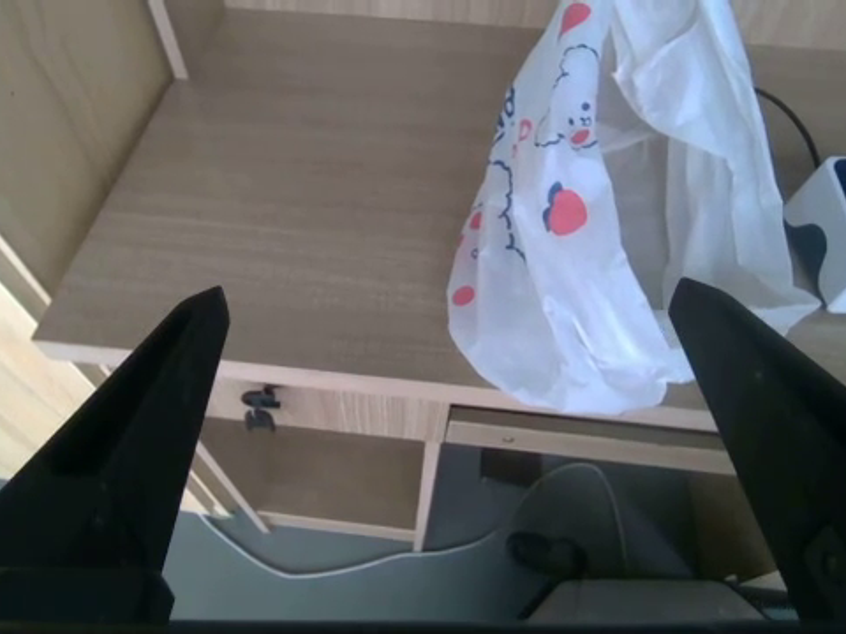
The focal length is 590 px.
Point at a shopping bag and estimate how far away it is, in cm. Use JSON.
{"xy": [605, 229], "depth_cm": 32.2}
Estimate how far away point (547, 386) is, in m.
0.364
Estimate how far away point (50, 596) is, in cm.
6.7
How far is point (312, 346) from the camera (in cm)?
43.4
